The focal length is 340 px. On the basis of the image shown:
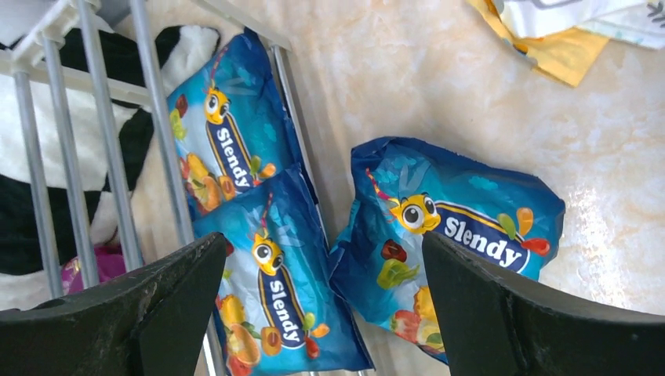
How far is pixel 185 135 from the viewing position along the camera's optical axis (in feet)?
1.20

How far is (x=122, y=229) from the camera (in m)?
0.23

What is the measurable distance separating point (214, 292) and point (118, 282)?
0.159 ft

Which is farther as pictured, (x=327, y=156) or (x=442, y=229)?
(x=327, y=156)

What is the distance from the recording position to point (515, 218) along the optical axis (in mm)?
248

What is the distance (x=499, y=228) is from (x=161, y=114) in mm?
245

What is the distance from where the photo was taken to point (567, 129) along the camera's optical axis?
269 millimetres

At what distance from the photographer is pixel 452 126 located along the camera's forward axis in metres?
0.31

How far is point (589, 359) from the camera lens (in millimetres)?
55

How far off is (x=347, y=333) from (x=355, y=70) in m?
0.26

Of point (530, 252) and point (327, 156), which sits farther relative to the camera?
point (327, 156)

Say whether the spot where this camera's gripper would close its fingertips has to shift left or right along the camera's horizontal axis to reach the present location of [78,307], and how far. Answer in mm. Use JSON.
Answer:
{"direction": "left", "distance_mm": 48}

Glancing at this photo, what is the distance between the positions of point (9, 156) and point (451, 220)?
1.691ft

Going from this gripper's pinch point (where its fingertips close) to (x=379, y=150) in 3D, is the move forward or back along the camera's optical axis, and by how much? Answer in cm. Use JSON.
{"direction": "forward", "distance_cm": 13.8}

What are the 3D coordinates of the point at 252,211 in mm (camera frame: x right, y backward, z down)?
(-80, -335, 21)

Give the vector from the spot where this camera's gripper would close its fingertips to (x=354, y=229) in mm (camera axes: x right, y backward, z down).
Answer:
(26, -196, 19)

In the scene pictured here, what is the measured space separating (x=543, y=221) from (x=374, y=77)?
20.4 cm

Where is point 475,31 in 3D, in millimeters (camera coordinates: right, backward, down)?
(128, -301, -142)

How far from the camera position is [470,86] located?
304 millimetres

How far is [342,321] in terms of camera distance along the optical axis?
30.9cm

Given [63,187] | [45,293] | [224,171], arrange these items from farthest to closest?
[45,293] → [63,187] → [224,171]

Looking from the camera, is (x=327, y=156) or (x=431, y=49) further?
(x=327, y=156)

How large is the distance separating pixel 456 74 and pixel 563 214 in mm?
150

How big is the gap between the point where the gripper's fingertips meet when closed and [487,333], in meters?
0.08

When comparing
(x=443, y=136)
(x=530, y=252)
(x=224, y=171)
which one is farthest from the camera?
(x=224, y=171)

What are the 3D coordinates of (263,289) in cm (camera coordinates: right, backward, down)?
(-6.8, -33.1, 9.7)

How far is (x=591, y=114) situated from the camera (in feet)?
0.86
